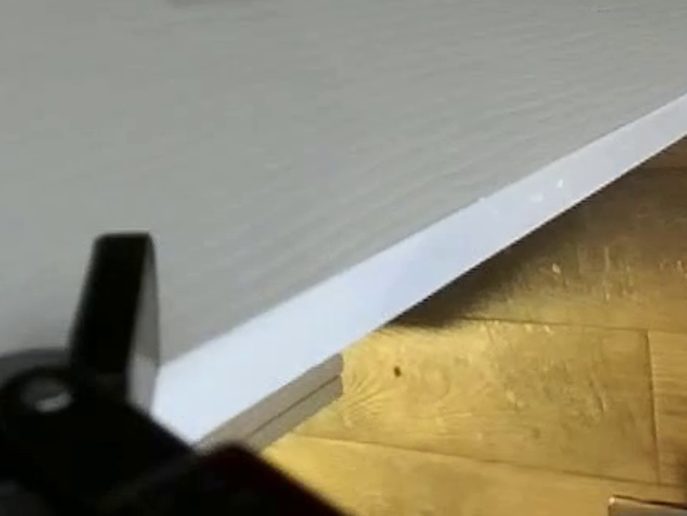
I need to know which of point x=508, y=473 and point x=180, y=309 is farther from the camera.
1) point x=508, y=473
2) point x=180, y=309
1)
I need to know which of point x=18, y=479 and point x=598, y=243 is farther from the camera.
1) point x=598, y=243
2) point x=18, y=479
1)
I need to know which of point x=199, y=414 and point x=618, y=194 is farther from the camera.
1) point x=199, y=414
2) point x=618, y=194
2)
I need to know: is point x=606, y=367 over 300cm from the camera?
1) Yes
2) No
2)
